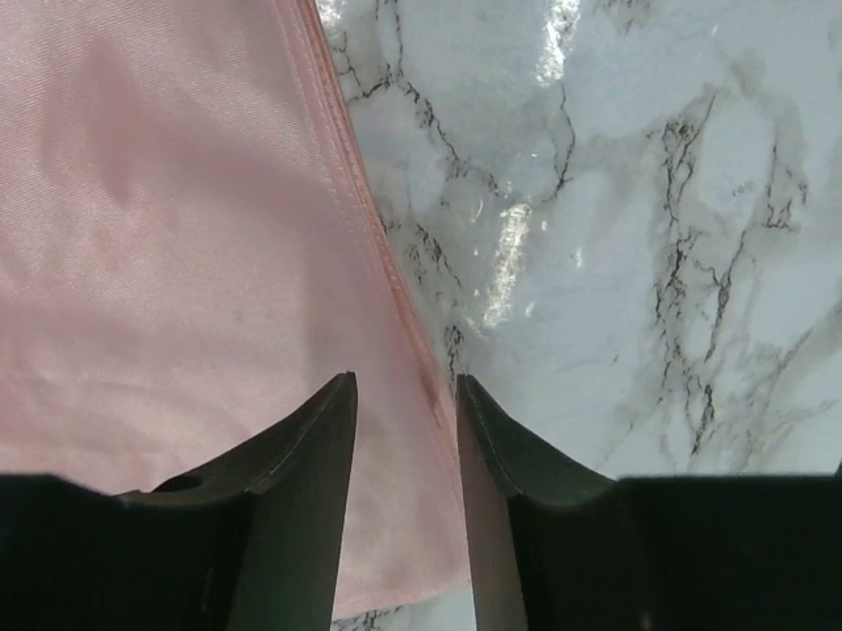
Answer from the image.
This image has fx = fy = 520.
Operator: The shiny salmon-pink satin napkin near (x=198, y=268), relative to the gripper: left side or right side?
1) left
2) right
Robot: 1
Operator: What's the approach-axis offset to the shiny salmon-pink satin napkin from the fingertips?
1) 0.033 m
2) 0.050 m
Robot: 1
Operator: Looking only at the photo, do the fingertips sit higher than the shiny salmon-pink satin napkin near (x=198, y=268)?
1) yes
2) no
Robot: 2
